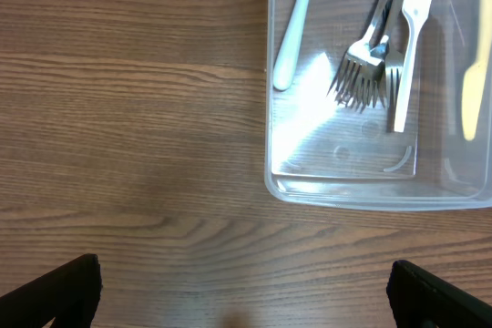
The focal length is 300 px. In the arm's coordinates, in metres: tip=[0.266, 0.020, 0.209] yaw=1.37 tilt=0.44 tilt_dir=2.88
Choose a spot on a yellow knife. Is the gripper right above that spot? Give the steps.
Yellow knife: at (475, 77)
Where the gripper would land: (239, 194)
Error right in the image: about 0.252 m
Error up in the image: about 0.128 m
Image right, in the arm's axes = (cos(yaw), sin(yaw)) = (cos(1.37), sin(1.37)) = (0.199, 0.980)
Image up, in the arm's axes = (-sin(yaw), cos(yaw)) = (-0.980, 0.199)
Move = error right * image right + error up * image up = 0.252 * (0.199, 0.980) + 0.128 * (-0.980, 0.199) = (-0.075, 0.272) m
Goal = tip + move = (0.266, 0.020) + (-0.075, 0.272) = (0.191, 0.292) m
Distance to move = sqrt((-0.075)^2 + 0.272^2) = 0.282 m
Lined up (within 0.02 m)? 0.282 >= 0.02, so no
